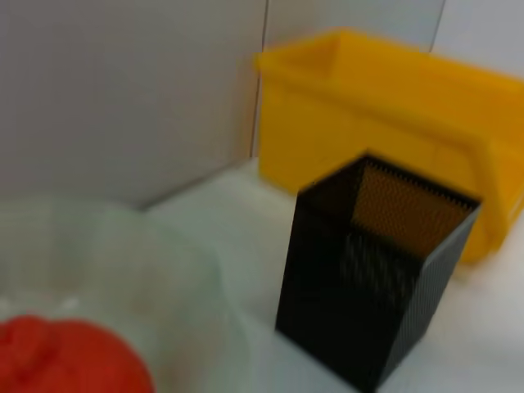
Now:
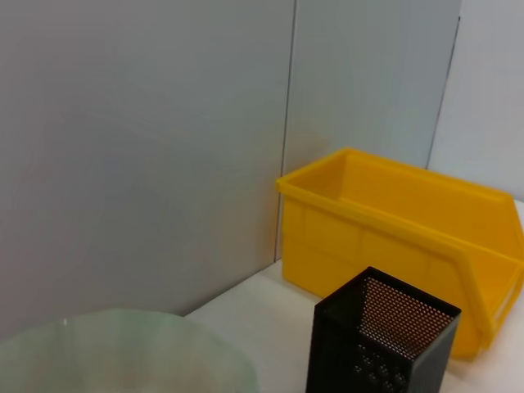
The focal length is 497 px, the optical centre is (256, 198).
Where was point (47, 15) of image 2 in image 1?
out of view
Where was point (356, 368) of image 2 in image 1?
[348, 266]
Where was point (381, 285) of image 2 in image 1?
[381, 170]
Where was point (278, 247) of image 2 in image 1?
[255, 142]
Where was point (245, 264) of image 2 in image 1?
[215, 158]
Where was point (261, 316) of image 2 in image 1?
[233, 216]
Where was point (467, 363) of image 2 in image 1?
[469, 268]
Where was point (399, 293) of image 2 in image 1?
[404, 179]
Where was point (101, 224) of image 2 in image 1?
[20, 83]
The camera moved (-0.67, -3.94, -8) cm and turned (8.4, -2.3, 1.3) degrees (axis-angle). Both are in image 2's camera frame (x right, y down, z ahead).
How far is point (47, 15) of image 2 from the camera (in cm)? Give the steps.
In image 1: out of view, so can't triangulate
Depth: about 30.3 cm
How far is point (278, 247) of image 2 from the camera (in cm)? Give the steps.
In image 1: (255, 142)
Lens distortion: small
With the camera's turn undone = (255, 142) rotated by (-8.4, 2.3, -1.3) degrees = (275, 215)
Disparity in y = 215 - 247 = -32 px
Pixels from centre = 215 - 198 = 17 px
Depth = (focal length * move down - pixels from centre * move ahead) / disparity = (497 * (-3.94) - 17 * (-8)) / (-32) = (-1958.18 - (-136)) / (-32) = -1822.18 / (-32) = 56.9 cm
